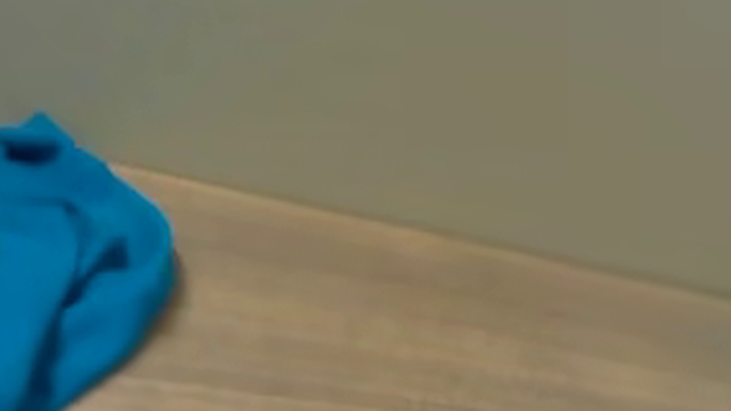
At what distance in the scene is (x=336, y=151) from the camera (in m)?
0.611

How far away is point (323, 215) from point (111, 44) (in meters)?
0.184

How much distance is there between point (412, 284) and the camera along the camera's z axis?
1.823ft

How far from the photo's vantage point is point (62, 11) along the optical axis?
1.845 feet

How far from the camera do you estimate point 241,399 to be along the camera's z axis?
1.315 feet

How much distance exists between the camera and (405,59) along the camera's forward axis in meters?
0.579

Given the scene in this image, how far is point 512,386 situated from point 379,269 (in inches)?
5.26

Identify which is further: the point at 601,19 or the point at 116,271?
the point at 601,19

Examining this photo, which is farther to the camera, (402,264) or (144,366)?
(402,264)

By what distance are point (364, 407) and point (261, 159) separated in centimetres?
24.8

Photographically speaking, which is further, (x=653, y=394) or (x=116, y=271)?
(x=653, y=394)

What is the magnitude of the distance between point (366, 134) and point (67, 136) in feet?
0.665

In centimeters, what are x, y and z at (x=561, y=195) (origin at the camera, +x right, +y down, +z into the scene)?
(14.9, -0.7, 63.0)

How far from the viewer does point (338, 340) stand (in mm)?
470

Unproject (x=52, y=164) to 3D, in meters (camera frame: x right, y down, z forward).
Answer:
(-0.197, -0.025, 0.538)

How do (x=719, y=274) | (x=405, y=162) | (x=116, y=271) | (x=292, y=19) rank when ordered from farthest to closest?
(x=719, y=274) → (x=405, y=162) → (x=292, y=19) → (x=116, y=271)

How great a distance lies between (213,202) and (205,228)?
0.137ft

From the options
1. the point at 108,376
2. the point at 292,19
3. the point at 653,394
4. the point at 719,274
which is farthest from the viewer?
the point at 719,274

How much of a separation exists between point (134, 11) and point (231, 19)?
63mm

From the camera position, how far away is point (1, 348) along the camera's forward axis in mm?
345

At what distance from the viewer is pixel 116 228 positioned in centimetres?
48.5

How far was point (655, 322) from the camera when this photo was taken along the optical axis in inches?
23.55

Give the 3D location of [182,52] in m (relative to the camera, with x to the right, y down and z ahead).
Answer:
(-0.122, -0.101, 0.575)
